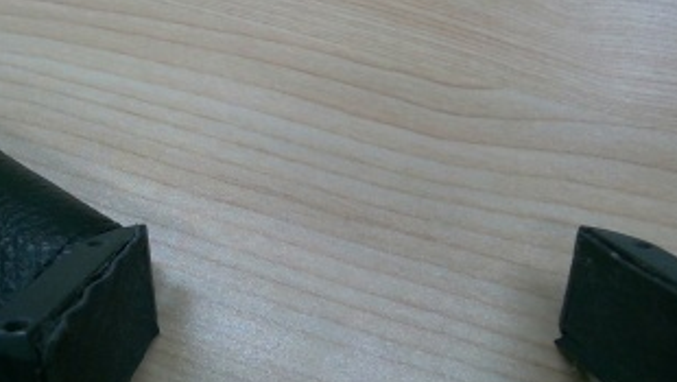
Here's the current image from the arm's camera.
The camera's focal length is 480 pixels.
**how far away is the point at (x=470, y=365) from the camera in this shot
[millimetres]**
97

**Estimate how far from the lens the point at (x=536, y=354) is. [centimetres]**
9.9

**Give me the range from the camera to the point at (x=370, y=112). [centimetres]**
12.7

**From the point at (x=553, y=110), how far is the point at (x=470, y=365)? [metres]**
0.072

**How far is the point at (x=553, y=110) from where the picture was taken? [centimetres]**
13.0

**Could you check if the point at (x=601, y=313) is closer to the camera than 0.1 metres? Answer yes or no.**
Yes.

